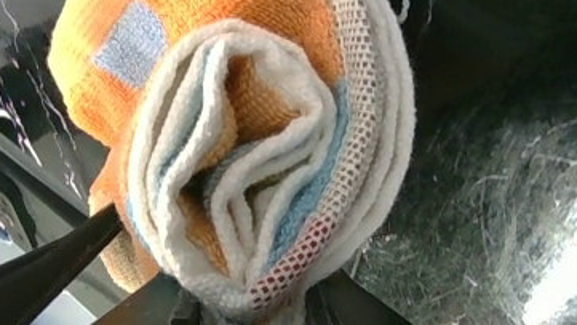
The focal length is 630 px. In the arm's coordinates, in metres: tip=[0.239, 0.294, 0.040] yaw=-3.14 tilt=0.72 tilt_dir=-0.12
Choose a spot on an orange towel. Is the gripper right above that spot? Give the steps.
Orange towel: pixel (222, 56)
Going straight down, the gripper lands at: (333, 167)
Offset right in the image ≈ -0.001 m
Offset up in the image ≈ 0.055 m
Image right, in the arm's axes = (cos(yaw), sin(yaw)) = (cos(-3.14), sin(-3.14)) = (-1.000, -0.002)
Image up, in the arm's axes = (-sin(yaw), cos(yaw)) = (0.002, -1.000)
Move = offset right · image right + offset up · image up = -0.001 · (-1.000, -0.002) + 0.055 · (0.002, -1.000) = (0.001, -0.055) m
New position = tip + move = (0.239, 0.294) + (0.001, -0.055) = (0.240, 0.239) m
Distance to move = √(0.001² + (-0.055)²) = 0.055 m
Lined up (within 0.02 m)? 0.055 ≥ 0.02, so no
